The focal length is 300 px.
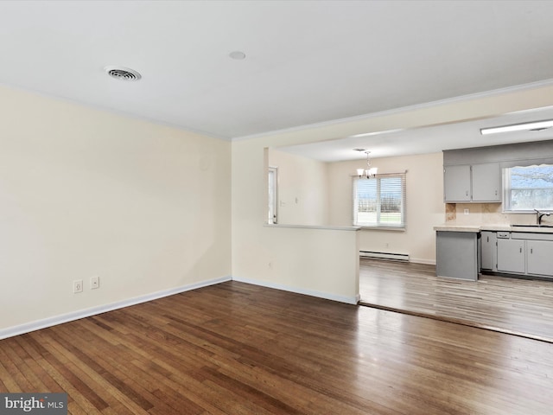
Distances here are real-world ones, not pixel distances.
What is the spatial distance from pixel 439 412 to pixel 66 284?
3706mm

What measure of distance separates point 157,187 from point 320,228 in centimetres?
241

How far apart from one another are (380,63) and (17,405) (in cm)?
363

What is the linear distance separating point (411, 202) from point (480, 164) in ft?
5.05

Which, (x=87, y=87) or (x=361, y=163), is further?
(x=361, y=163)

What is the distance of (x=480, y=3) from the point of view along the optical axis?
1.80 metres

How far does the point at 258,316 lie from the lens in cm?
351

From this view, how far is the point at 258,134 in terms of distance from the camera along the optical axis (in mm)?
4973

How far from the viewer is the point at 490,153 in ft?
19.4

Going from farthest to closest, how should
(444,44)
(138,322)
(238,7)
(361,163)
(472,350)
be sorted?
(361,163) → (138,322) → (472,350) → (444,44) → (238,7)

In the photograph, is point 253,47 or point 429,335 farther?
point 429,335

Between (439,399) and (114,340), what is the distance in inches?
110

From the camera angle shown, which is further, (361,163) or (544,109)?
(361,163)

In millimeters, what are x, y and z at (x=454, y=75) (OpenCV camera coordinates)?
(1632, -1205, 2742)

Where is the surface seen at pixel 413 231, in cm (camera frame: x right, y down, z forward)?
(315, 55, 689)

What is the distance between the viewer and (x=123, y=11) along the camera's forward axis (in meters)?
1.86

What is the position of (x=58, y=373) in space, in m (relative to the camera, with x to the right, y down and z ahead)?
(-1.67, 1.28, 2.30)

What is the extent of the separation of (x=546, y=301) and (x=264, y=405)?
4347 mm

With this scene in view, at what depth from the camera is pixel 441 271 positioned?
18.1ft

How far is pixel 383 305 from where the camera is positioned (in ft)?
12.6

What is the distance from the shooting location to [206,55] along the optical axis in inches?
94.7

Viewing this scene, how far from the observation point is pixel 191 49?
2.31 metres

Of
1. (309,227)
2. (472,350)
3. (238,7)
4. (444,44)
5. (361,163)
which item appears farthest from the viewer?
(361,163)
